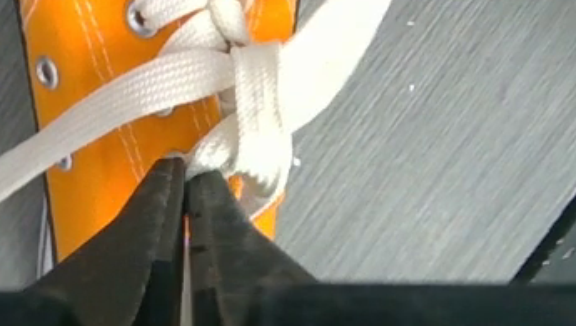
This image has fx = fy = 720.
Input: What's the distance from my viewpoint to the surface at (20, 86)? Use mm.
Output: 194 mm
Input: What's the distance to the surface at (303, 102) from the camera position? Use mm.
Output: 150 mm
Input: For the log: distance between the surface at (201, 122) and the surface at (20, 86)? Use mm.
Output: 72 mm
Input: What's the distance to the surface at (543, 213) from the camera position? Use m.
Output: 0.320 m
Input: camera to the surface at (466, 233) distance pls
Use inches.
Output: 11.9 in
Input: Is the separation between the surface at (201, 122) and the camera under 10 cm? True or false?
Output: False
